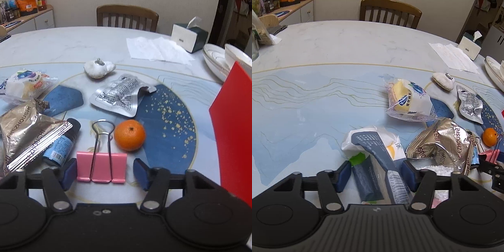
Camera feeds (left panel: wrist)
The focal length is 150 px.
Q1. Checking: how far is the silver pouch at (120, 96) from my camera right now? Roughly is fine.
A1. 22cm.

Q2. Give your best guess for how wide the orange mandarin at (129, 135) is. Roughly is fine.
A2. 4cm.

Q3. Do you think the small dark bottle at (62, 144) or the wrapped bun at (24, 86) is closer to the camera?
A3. The small dark bottle.

